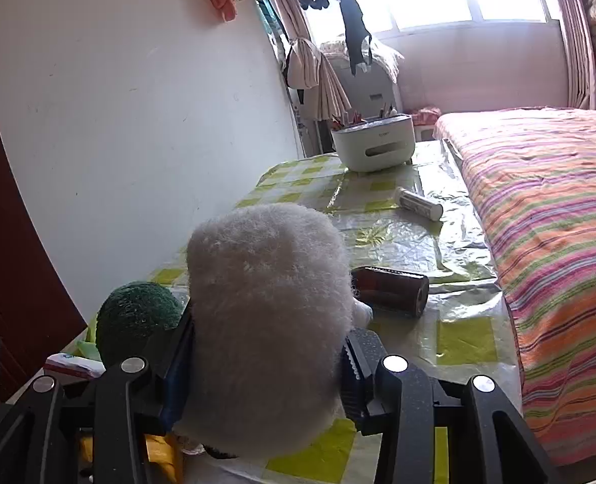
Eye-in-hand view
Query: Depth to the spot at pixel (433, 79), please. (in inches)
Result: approximately 85 inches
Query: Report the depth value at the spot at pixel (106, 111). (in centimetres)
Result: approximately 62 centimetres
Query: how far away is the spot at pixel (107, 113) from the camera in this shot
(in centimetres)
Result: approximately 63 centimetres
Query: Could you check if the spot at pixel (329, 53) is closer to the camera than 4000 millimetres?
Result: yes
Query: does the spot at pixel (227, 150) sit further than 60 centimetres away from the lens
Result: yes
